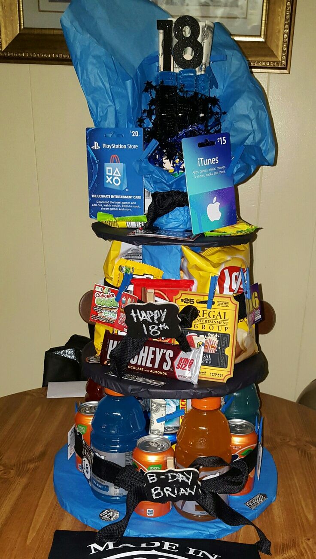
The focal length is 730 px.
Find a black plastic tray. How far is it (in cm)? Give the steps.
Pixel: (173, 385)
Endpoints: (85, 377), (260, 380)
Span in the image = sqrt((260 - 85)**2 + (380 - 377)**2) = 175 px
True span ~ 27.1 cm
Depth = focal length * true span / span in the image = 730 * 27.1 / 175 = 113.0 cm
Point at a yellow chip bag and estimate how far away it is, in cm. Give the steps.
Pixel: (225, 285)
Endpoints: (207, 248), (253, 353)
Span in the image = sqrt((253 - 207)**2 + (353 - 248)**2) = 115 px
True span ~ 18.5 cm
Depth = focal length * true span / span in the image = 730 * 18.5 / 115 = 117.4 cm
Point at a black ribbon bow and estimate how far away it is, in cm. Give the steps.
Pixel: (202, 499)
Endpoints: (93, 473), (241, 490)
Span in the image = sqrt((241 - 93)**2 + (490 - 473)**2) = 149 px
True span ~ 22.8 cm
Depth = focal length * true span / span in the image = 730 * 22.8 / 149 = 111.7 cm
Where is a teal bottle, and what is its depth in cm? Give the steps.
Pixel: (116, 438)
Endpoints: (107, 502), (121, 394)
Span in the image = sqrt((121 - 107)**2 + (502 - 394)**2) = 109 px
True span ~ 17.6 cm
Depth = focal length * true span / span in the image = 730 * 17.6 / 109 = 117.9 cm
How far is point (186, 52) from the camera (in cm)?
113.2
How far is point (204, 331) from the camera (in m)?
1.153
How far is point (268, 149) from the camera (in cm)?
122.5
